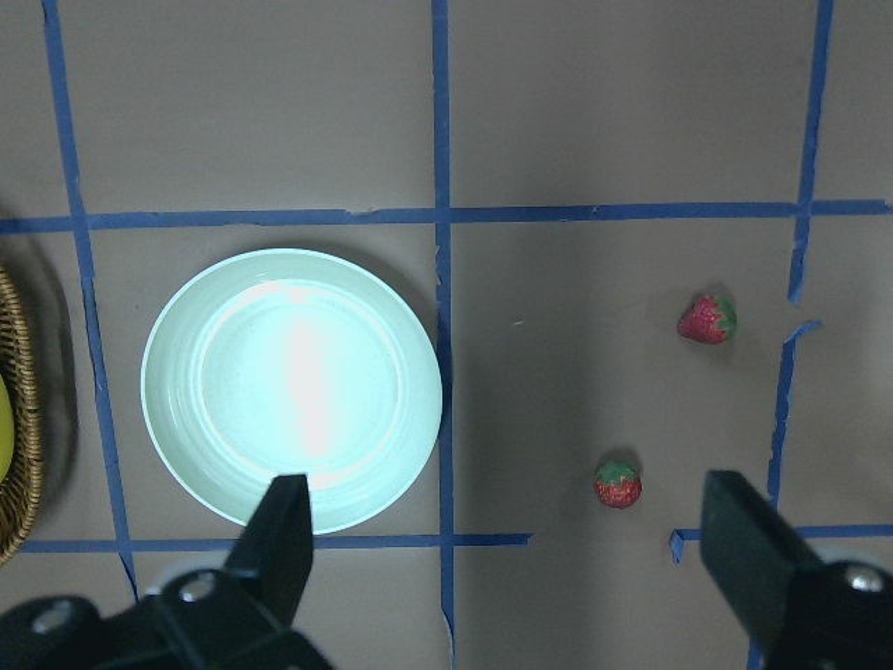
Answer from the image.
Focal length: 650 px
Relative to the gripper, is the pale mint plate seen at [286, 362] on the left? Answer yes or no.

yes

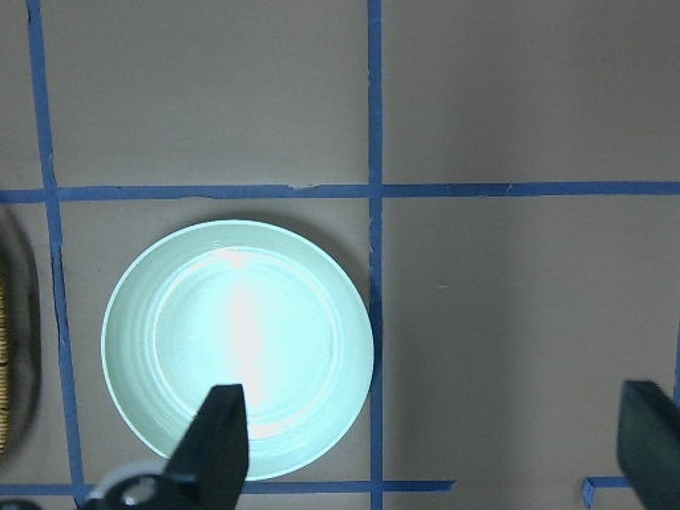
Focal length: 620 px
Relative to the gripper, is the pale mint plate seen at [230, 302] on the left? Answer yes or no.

yes

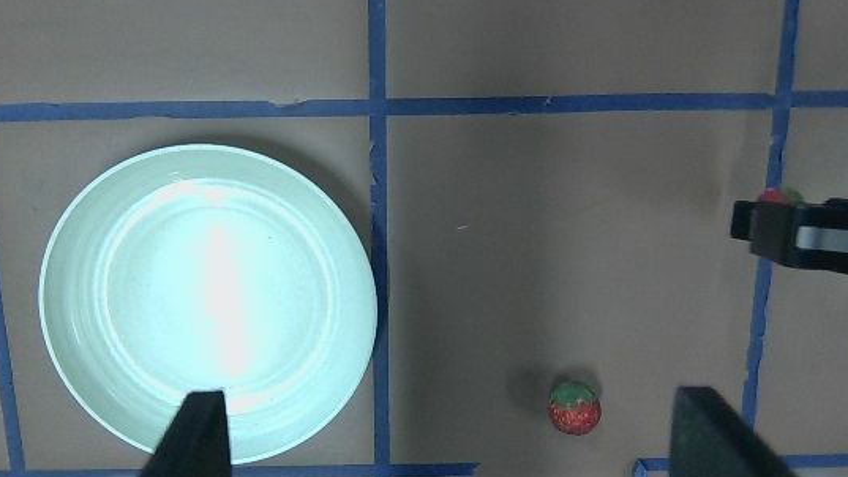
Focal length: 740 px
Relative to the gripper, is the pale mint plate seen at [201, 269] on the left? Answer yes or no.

yes

